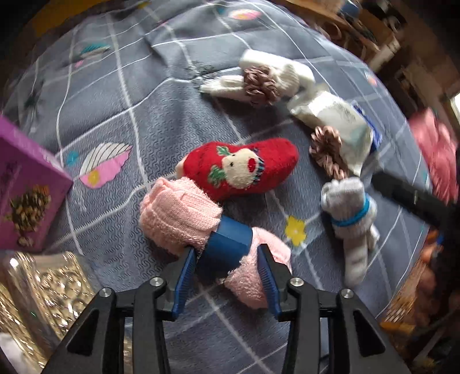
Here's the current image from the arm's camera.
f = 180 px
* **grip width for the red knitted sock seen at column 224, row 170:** 4 cm
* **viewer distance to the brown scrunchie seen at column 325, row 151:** 17 cm
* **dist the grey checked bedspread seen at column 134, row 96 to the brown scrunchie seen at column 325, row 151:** 23 cm
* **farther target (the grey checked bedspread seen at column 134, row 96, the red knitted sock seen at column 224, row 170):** the grey checked bedspread
